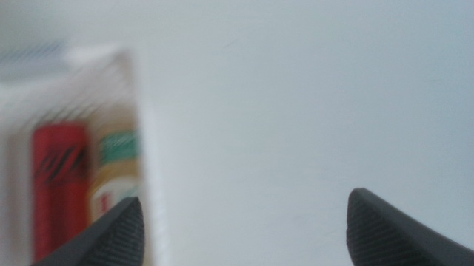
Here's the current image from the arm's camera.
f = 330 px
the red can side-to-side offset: left: 171 mm
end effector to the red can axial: 188 mm
